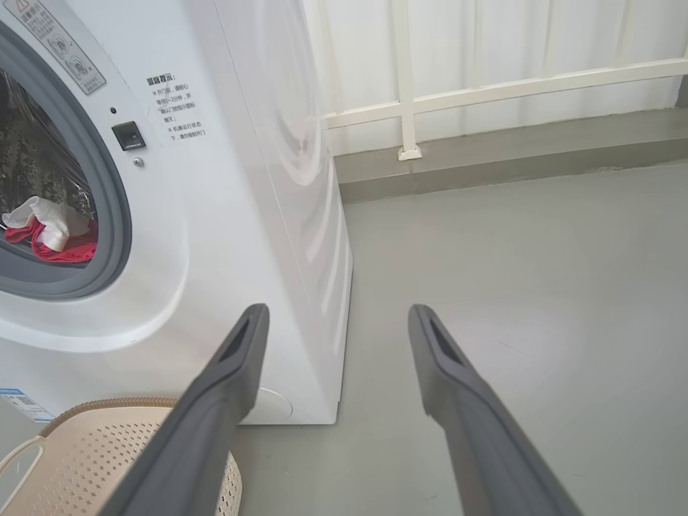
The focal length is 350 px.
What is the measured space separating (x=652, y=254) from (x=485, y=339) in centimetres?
41.3

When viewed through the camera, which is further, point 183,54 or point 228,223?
point 228,223

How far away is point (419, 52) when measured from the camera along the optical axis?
41.67 inches

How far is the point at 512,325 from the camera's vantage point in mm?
637

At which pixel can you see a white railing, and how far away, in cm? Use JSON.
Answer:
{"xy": [514, 79], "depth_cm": 108.4}

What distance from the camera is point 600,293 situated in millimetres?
661

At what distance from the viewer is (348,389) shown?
0.585 m

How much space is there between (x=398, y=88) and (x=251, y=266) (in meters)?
0.941

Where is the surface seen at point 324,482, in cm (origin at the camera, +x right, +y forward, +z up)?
(-2.8, 46.3, -31.3)

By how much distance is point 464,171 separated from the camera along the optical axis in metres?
1.073

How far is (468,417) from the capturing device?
0.070 meters

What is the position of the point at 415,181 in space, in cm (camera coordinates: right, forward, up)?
(21.4, 110.1, 23.0)

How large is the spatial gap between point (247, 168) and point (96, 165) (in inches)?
5.59

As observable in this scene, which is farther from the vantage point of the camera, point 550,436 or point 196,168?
point 550,436

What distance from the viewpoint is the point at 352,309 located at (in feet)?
2.446

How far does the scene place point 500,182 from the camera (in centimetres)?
107.8

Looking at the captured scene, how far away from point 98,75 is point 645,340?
782 mm

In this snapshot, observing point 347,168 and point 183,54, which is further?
point 347,168
